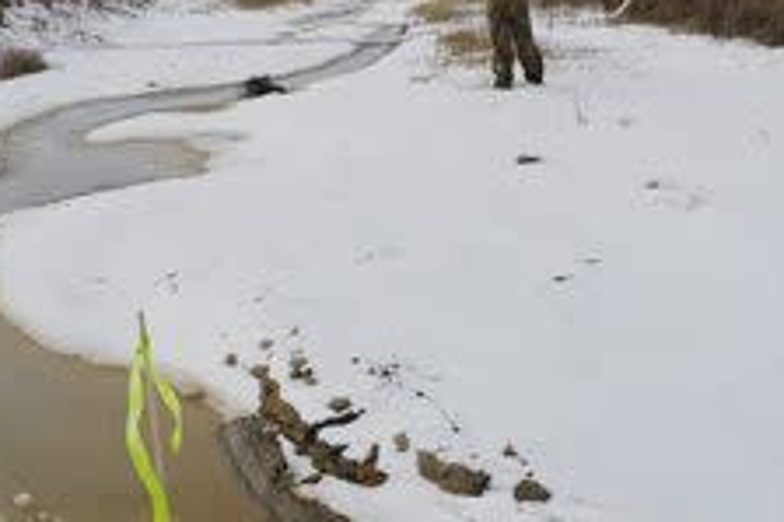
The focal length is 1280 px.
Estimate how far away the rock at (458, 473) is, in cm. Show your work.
Edge pixels: (415, 462), (489, 488)
Actual size ≈ 36.7 cm
Apparent size = √((489 − 415)² + (488 − 462)²) = 78 px
Depth = focal length × actual size / apparent size = 1280 × 36.7 / 78 = 602.3 cm
